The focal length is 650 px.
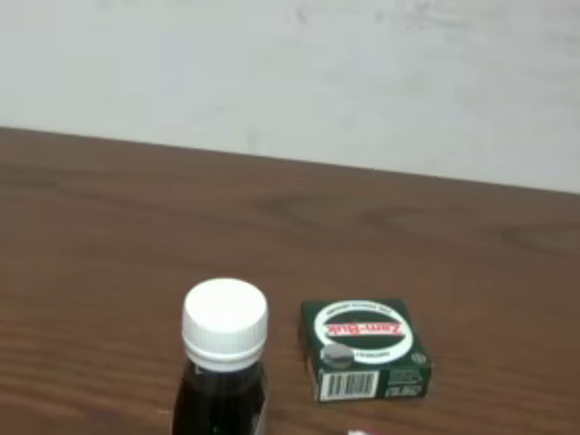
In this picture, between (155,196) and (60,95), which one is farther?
(60,95)

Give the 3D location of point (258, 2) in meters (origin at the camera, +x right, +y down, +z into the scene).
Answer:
(-0.026, -0.179, 0.554)

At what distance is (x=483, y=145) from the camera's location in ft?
1.937

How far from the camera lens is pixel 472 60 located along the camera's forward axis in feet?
1.823

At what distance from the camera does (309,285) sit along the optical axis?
1.442 ft

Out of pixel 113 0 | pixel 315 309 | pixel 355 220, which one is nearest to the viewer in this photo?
pixel 315 309

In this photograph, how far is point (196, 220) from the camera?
50.6cm

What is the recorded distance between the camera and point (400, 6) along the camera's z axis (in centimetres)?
54.2

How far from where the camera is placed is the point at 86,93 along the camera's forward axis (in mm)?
611

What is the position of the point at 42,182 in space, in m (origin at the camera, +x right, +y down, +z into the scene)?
(-0.205, -0.028, 0.544)

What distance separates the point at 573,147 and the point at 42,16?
0.488 meters

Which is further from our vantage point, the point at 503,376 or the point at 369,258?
the point at 369,258

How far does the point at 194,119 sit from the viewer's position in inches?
24.03

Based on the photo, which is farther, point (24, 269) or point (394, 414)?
point (24, 269)

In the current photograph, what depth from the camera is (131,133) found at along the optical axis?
2.050 feet

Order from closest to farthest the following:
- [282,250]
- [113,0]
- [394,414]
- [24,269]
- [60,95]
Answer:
[394,414] < [24,269] < [282,250] < [113,0] < [60,95]

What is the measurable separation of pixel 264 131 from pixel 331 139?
0.063 m

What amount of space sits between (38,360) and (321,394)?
6.15 inches

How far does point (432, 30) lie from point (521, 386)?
31.6 centimetres

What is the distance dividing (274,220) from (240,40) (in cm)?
16.7

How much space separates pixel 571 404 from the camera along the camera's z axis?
35.4 cm

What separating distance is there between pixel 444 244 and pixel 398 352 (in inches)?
7.14

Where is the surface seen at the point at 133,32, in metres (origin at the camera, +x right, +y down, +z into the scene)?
(-0.136, -0.161, 0.579)
